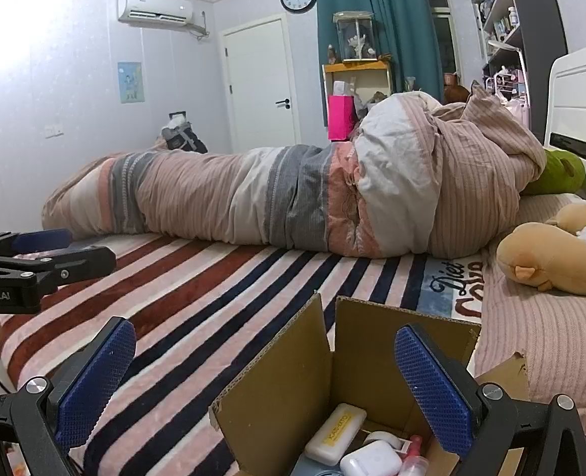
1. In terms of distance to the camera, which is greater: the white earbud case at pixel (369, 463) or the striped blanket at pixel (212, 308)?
The striped blanket
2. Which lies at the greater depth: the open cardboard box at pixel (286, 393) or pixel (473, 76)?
Pixel (473, 76)
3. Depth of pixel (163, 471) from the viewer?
24.9 cm
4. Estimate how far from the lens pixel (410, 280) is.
61.4 cm
